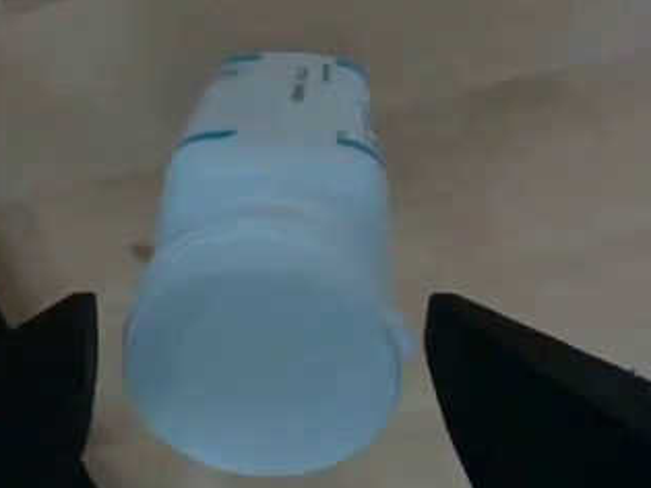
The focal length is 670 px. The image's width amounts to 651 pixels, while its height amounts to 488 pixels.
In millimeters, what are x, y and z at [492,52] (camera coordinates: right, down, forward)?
(37, -43, 156)

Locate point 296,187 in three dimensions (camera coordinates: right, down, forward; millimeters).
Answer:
(-5, -9, 100)

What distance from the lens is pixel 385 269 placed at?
0.102 metres

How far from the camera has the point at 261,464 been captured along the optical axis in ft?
0.328

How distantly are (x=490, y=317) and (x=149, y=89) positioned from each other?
0.331ft

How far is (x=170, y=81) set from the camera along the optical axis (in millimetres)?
158

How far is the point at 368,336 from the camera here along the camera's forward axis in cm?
9.2

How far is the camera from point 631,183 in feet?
0.568

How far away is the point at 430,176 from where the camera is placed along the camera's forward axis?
0.172 m

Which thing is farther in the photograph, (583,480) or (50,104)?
(50,104)

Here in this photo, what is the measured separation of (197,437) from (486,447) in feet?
0.131

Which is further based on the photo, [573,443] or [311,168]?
[311,168]

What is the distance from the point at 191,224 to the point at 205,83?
0.070m

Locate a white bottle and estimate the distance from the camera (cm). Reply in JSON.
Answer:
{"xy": [267, 288], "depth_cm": 9.0}

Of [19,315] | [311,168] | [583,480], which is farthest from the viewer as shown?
[19,315]

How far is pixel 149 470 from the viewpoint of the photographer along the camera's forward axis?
230 mm

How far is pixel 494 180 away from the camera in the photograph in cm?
17.3

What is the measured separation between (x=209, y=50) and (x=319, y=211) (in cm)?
7.5
